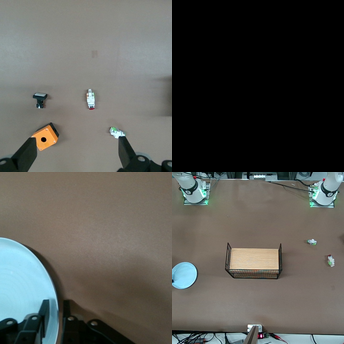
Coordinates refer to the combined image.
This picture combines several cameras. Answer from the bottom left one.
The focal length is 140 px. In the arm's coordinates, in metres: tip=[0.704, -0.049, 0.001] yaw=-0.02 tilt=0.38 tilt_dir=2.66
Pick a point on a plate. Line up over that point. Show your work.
Plate: pixel (0, 286)
Spot straight below the gripper: (56, 309)
Gap right in the image ~ -0.082 m
Gap up in the image ~ 0.023 m
Image right, in the arm's axes = (cos(yaw), sin(yaw)) = (cos(-0.02), sin(-0.02)) = (1.000, -0.020)
Image up, in the arm's axes = (-sin(yaw), cos(yaw)) = (0.020, 1.000)
Move = gap right * image right + gap up * image up = -0.082 * (1.000, -0.020) + 0.023 * (0.020, 1.000) = (-0.082, 0.025) m
Goal = tip + move = (0.704, -0.049) + (-0.082, 0.025) = (0.622, -0.024) m
Length of the move = sqrt((-0.082)**2 + 0.025**2) = 0.086 m
Already lined up (within 0.02 m)? 0.086 >= 0.02, so no
